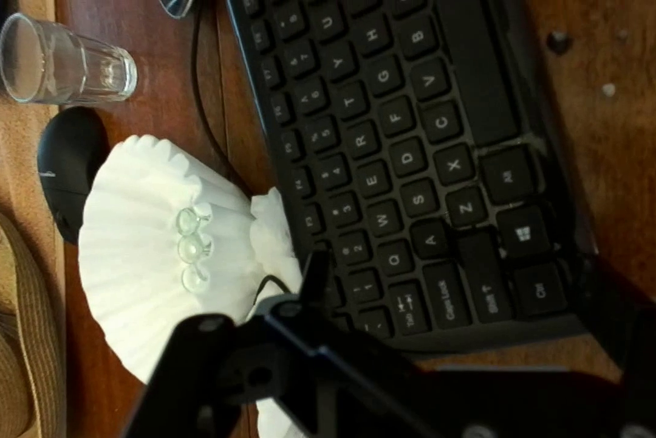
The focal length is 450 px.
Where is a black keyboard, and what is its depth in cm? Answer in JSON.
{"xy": [399, 86], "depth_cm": 19.4}
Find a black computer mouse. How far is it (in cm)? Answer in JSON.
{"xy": [72, 143], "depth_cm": 31.9}
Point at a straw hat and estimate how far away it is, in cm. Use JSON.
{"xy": [2, 414], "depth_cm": 38.5}
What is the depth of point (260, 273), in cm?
23.7
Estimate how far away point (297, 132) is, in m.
0.220
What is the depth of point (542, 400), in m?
0.087
